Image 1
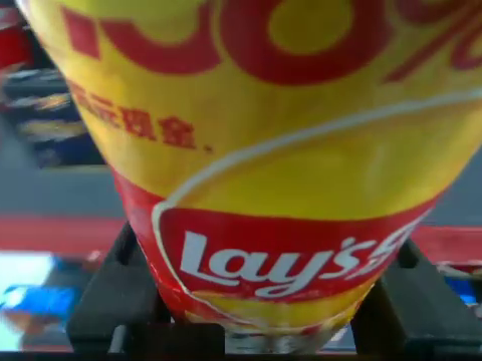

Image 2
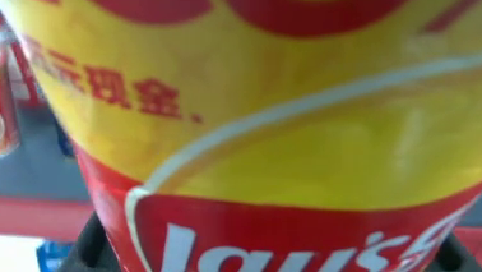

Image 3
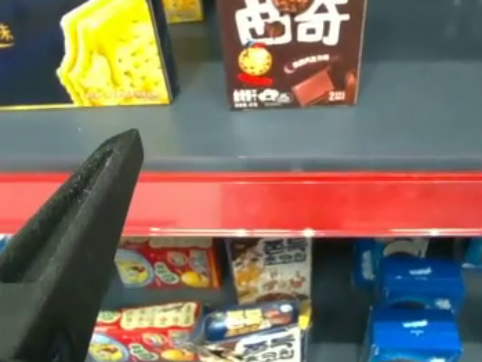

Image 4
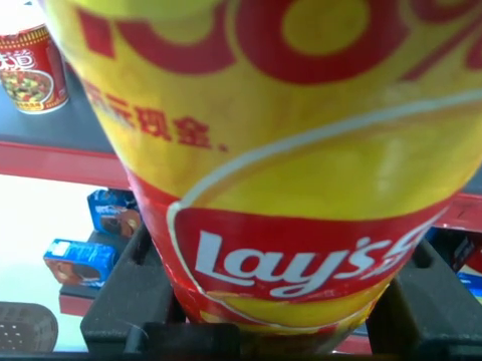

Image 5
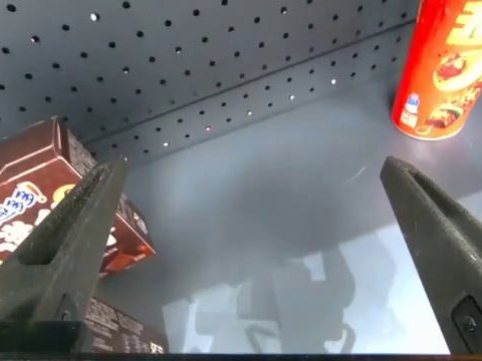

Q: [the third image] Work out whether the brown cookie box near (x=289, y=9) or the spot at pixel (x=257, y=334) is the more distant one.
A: the spot at pixel (x=257, y=334)
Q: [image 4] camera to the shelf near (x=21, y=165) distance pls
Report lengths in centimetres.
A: 38.2 centimeters
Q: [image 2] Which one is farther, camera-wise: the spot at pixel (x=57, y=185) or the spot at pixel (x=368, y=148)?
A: the spot at pixel (x=57, y=185)
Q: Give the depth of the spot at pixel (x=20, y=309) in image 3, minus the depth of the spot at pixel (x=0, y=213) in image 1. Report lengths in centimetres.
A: -22.8 centimeters
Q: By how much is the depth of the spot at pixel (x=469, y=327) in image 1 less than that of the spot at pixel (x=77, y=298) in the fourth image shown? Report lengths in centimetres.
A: 59.1 centimeters
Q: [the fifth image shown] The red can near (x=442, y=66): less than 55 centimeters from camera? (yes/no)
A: yes
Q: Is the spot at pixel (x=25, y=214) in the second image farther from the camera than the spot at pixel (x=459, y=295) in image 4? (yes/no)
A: yes
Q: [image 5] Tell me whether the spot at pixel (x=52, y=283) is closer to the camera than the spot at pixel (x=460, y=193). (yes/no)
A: yes
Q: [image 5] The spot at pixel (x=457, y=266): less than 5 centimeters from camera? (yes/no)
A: no
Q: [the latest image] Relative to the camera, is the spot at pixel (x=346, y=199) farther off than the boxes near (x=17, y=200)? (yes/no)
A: yes
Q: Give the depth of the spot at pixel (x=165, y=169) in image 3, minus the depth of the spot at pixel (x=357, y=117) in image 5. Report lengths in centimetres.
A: -7.5 centimeters
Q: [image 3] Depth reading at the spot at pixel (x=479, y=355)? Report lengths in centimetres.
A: 57.2 centimeters
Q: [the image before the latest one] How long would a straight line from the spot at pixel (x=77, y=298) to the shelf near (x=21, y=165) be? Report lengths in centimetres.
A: 38.5 centimeters
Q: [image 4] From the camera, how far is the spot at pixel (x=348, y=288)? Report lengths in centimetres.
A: 6.3 centimeters
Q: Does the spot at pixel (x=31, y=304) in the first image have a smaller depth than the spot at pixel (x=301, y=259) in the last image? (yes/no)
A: no
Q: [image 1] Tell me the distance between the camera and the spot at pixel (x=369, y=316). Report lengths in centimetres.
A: 8.6 centimeters
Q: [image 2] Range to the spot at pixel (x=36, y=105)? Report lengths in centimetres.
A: 52.6 centimeters
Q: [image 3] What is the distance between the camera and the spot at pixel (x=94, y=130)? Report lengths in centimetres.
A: 31.7 centimeters
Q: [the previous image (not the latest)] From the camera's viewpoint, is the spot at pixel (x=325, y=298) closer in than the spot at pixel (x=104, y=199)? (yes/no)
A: yes
